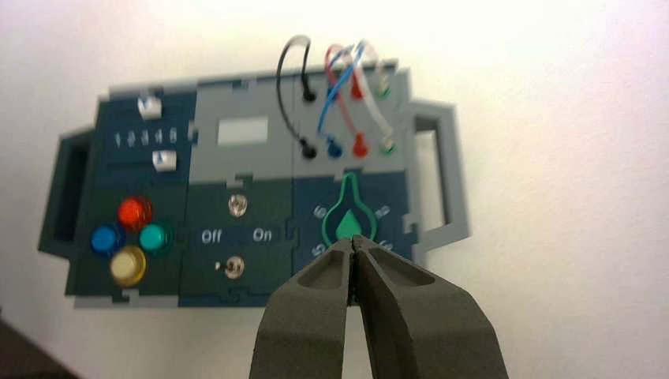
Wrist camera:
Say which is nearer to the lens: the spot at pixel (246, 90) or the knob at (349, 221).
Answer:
The knob at (349, 221)
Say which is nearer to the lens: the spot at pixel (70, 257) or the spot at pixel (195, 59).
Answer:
The spot at pixel (70, 257)
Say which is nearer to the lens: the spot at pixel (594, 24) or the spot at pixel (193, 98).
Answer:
The spot at pixel (193, 98)
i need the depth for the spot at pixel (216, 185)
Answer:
12.1 inches
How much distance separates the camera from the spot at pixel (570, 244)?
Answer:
13.3 inches
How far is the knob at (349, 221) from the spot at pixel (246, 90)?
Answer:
6.7 inches
